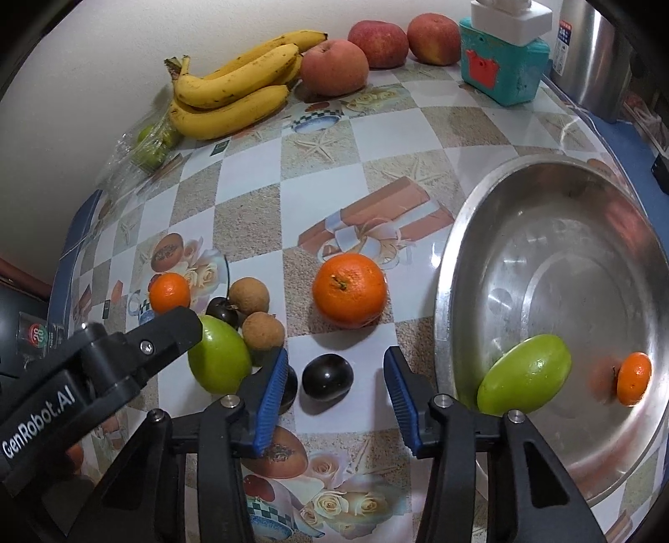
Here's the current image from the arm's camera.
depth reading for the surface at [327, 125]: 20.3 cm
Distance (the surface at [253, 473], the surface at [277, 445]): 3.2 cm
the surface at [327, 125] → the surface at [501, 224] length: 17.1 cm
